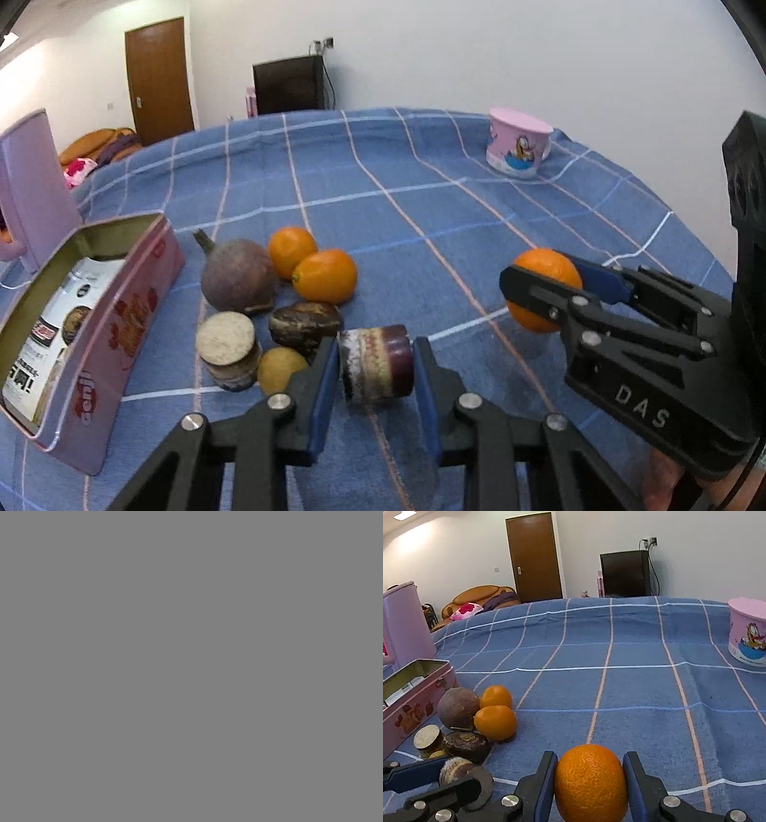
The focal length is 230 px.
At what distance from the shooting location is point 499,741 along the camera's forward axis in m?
0.200

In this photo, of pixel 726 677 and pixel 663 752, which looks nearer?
pixel 663 752

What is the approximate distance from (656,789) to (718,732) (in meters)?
0.124

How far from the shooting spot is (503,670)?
34.5 centimetres

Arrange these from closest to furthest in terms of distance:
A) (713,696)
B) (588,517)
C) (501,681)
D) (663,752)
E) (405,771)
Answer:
(405,771), (663,752), (713,696), (501,681), (588,517)

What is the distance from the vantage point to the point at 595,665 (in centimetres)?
31.1

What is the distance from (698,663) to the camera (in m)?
0.280

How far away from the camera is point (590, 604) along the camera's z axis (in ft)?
1.435

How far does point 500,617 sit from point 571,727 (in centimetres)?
37.8

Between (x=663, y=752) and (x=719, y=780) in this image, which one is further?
(x=663, y=752)

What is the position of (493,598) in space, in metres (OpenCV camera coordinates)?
(-1.335, -1.159, 3.489)

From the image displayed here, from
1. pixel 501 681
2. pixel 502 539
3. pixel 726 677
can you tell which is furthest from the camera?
pixel 502 539

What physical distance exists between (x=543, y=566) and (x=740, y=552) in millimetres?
3964

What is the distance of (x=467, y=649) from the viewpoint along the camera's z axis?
18.82 inches

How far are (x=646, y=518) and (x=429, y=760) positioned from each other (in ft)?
6.284

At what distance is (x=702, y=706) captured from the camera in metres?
0.190

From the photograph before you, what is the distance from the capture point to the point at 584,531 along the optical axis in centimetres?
273.8

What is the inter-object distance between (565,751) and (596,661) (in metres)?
0.168

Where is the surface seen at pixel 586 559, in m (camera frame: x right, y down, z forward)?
(0.144, -1.527, 2.954)

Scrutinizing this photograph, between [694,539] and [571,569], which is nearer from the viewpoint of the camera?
[694,539]

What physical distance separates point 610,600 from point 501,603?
3.369 meters

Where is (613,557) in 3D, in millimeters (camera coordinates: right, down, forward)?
(323, -986, 1843)

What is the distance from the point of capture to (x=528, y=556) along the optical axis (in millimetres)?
4031
